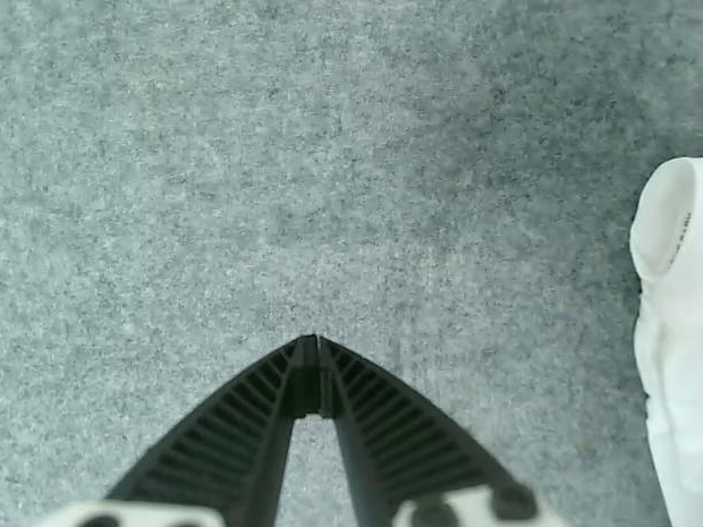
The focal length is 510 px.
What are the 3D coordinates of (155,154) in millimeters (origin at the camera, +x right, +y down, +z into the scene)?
(-97, -54, 254)

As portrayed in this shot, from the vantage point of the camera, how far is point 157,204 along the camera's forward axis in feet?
0.838

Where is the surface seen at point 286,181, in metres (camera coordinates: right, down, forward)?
(-0.031, -0.039, 0.245)

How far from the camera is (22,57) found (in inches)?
10.16

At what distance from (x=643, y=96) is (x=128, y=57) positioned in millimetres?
238

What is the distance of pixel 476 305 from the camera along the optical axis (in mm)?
237

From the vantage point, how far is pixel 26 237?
0.267 metres

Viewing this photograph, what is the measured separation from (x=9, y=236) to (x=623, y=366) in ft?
1.015

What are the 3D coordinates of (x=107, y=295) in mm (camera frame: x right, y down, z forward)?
(-126, 16, 264)

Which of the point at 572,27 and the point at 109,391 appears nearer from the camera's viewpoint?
the point at 572,27

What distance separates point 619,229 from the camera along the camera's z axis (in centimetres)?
22.5

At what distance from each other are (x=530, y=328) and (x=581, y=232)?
0.157 feet

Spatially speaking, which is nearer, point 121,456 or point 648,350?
point 648,350

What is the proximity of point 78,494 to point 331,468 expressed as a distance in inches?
5.57

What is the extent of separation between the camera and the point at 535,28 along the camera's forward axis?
0.224m

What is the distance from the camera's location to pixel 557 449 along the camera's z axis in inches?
9.37

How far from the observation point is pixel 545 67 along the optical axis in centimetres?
22.5

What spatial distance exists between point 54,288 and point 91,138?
0.080 m

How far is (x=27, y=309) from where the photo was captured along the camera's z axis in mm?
271

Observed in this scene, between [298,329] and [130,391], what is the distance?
9.7 cm
